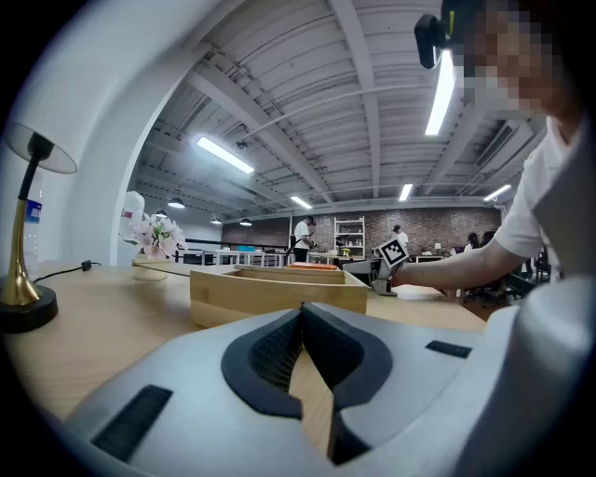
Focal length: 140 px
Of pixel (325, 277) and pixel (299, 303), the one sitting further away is pixel (325, 277).
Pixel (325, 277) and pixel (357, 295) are 5.9 in apart.
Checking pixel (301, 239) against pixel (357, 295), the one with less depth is pixel (357, 295).
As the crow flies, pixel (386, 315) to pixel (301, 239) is 86.5 in.
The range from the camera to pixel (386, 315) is 9.0 in.
